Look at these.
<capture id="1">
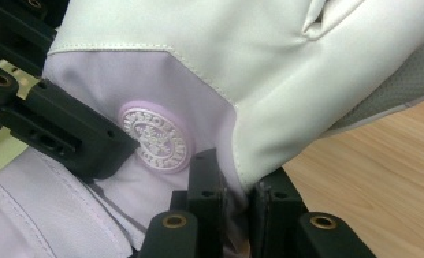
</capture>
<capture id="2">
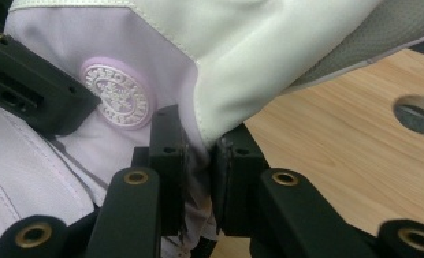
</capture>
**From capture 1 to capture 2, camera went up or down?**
down

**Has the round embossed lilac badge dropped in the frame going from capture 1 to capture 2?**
no

